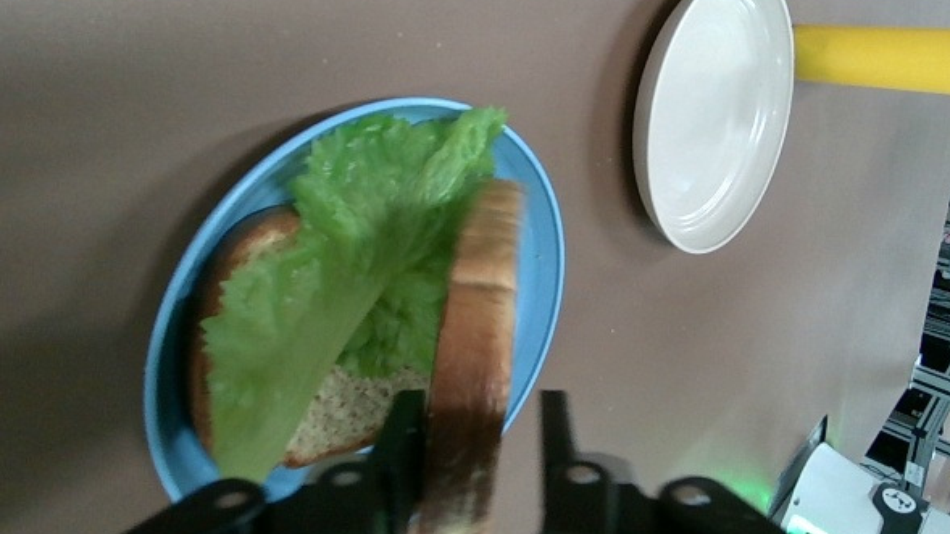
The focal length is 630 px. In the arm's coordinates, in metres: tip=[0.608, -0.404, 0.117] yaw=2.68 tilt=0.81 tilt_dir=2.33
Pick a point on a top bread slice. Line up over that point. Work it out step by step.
Top bread slice: at (478, 328)
Going straight down, the gripper lands at: (346, 327)
Error right in the image ~ 0.002 m
Error up in the image ~ 0.028 m
Image right, in the arm's axes = (cos(yaw), sin(yaw)) = (cos(2.68), sin(2.68)) = (-0.895, 0.445)
Image up, in the arm's axes = (-sin(yaw), cos(yaw)) = (-0.445, -0.895)
Move = error right * image right + error up * image up = 0.002 * (-0.895, 0.445) + 0.028 * (-0.445, -0.895) = (-0.014, -0.024) m
Target = tip + move = (0.608, -0.404) + (-0.014, -0.024) = (0.594, -0.428) m
Length of the move = sqrt((-0.014)**2 + (-0.024)**2) = 0.028 m
Lined up already (within 0.02 m)? 0.028 >= 0.02, so no
